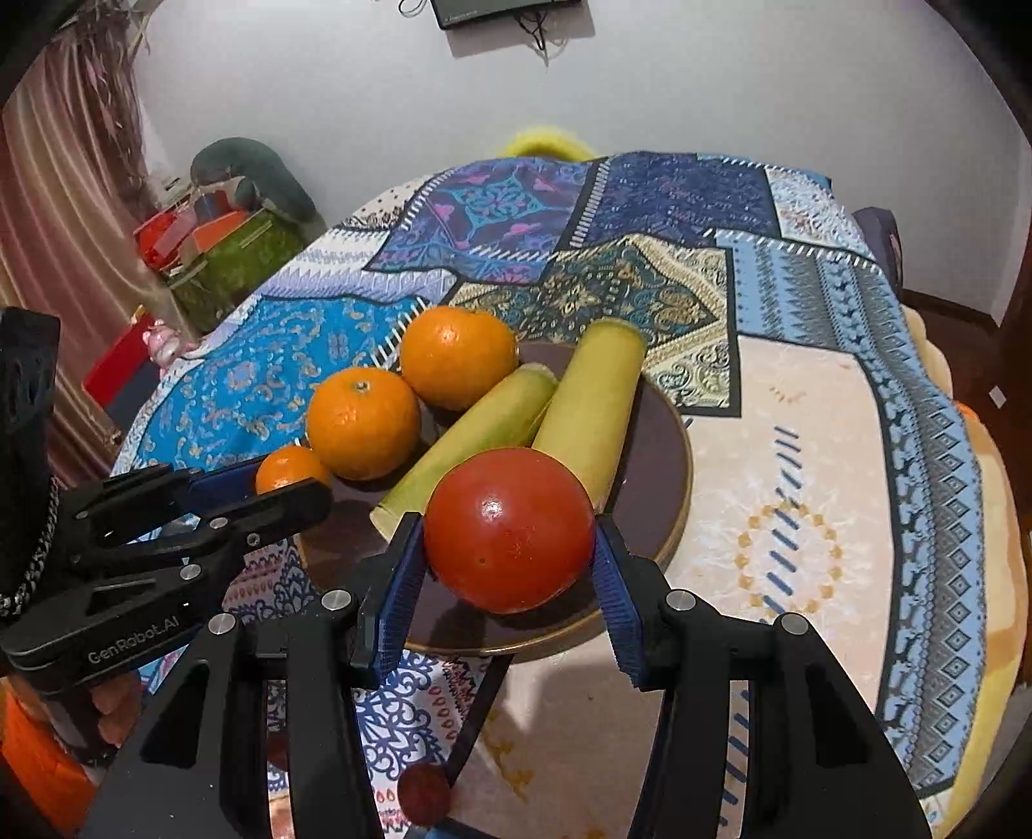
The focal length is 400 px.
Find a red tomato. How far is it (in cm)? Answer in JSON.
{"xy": [510, 519], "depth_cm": 9.8}
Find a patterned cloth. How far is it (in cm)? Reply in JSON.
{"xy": [836, 496], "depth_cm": 13.9}
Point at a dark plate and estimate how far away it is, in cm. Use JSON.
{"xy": [650, 496], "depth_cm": 15.7}
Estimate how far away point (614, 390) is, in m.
0.172
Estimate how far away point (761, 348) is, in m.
0.213
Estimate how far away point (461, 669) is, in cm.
13.9
